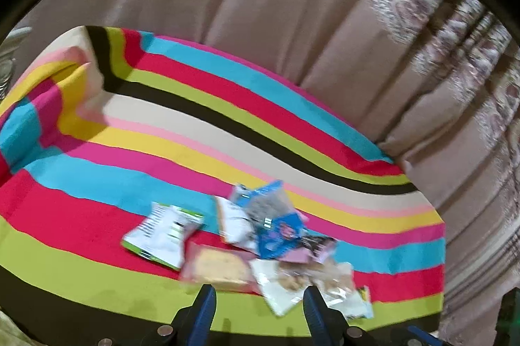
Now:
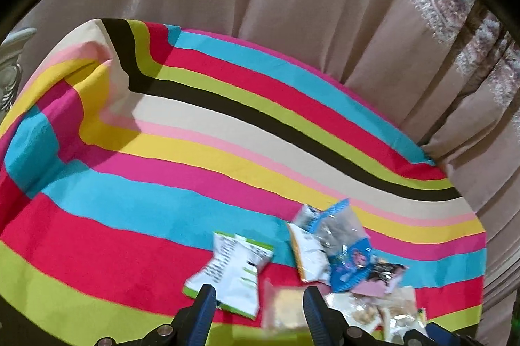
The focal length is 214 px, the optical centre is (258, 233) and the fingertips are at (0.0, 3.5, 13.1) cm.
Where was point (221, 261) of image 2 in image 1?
[154, 220]
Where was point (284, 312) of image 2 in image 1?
[206, 268]
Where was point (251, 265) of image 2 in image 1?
[177, 225]
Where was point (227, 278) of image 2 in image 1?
[157, 234]
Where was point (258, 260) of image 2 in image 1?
[185, 222]
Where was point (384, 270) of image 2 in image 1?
[312, 242]
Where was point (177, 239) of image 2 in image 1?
[125, 207]
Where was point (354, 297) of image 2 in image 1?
[281, 266]
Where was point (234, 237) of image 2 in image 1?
[169, 206]
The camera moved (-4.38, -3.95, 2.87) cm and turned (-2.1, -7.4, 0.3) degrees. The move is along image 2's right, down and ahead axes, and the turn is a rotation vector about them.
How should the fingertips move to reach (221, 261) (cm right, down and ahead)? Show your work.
In image 1: (154, 220)
Lens distortion: small
With the camera's turn undone = (154, 220) rotated by (2.1, 7.4, -0.3) degrees = (186, 213)
Disparity in y = 213 − 261 = -48 px
Pixels from centre = 213 − 233 = -20 px
Depth = (focal length × move down − pixels from centre × move ahead) / disparity = (214 × (-3.95) − (-20) × 2.87) / (-48) = (-845.3 − (-57.4)) / (-48) = -787.9 / (-48) = 16.4 cm
Right of the camera = (x − centre x) × depth / focal length = (221 − 258) × 16.4 / 214 = -2.8 cm
Down from the camera = (y − centre y) × depth / focal length = (261 − 233) × 16.4 / 214 = 2.1 cm
Offset = (right, down, depth) − fingertips = (-2.8, 2.1, 16.4) − (0.0, 3.5, 13.1) = (-2.8, -1.4, 3.3) cm
Is that point where the fingertips would close? no
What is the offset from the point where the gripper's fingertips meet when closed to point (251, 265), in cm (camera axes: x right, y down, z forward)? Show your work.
In image 1: (177, 225)
Lens distortion: small
With the camera's turn undone = (177, 225) rotated by (2.1, 7.4, -0.3) degrees = (207, 218)
Disparity in y = 218 − 265 = -47 px
Pixels from centre = 218 − 233 = -15 px
Depth = (focal length × move down − pixels from centre × move ahead) / disparity = (214 × (-3.95) − (-15) × 2.87) / (-47) = (-845.3 − (-43.05)) / (-47) = -802.25 / (-47) = 17.1 cm
Right of the camera = (x − centre x) × depth / focal length = (251 − 258) × 17.1 / 214 = -0.6 cm
Down from the camera = (y − centre y) × depth / focal length = (265 − 233) × 17.1 / 214 = 2.6 cm
Offset = (right, down, depth) − fingertips = (-0.6, 2.6, 17.1) − (0.0, 3.5, 13.1) = (-0.6, -0.9, 4.0) cm
Is that point where the fingertips would close? no
